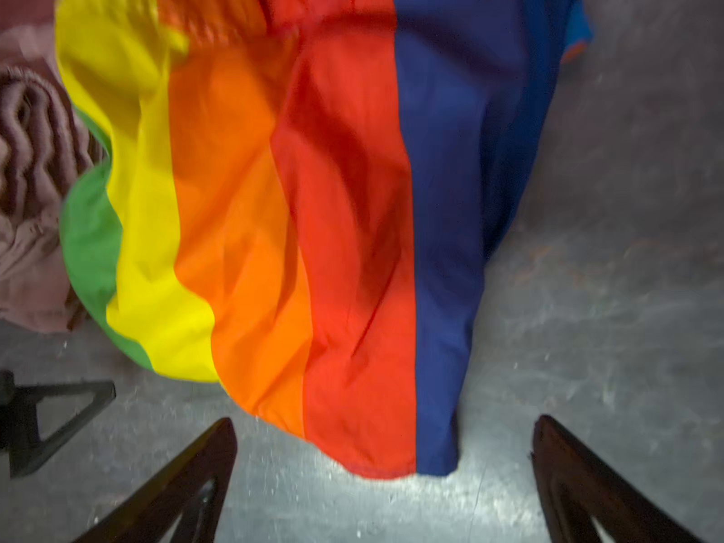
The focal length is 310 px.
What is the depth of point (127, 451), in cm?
30.6
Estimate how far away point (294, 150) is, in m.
0.153
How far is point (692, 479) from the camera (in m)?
0.155
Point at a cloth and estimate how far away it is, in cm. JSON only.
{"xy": [21, 157], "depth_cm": 30.7}
